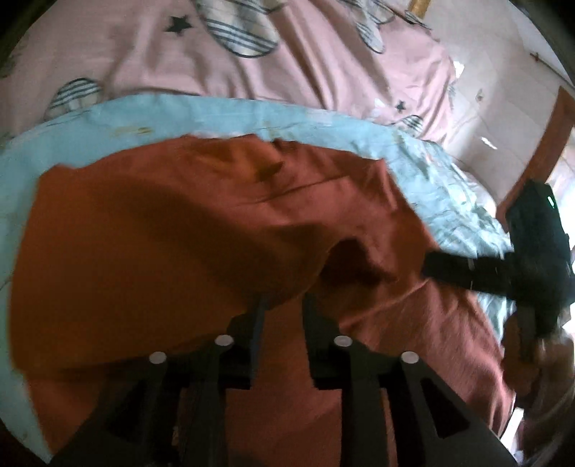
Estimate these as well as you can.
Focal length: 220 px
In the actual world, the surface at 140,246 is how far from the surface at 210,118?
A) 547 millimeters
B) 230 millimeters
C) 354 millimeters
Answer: B
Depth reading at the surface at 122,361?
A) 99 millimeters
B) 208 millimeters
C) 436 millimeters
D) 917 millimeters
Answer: A
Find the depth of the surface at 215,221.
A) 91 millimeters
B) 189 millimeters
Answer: B
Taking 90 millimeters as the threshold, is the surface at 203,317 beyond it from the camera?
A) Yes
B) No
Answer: A
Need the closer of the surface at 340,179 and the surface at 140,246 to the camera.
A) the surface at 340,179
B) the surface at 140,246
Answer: B
